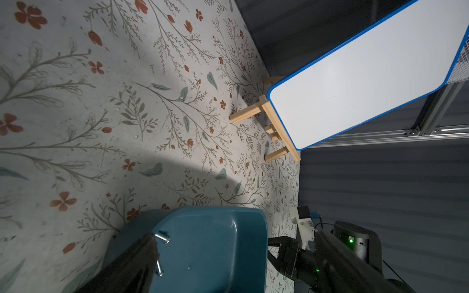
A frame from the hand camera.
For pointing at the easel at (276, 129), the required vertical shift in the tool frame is down.
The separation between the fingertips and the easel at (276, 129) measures 26 cm.
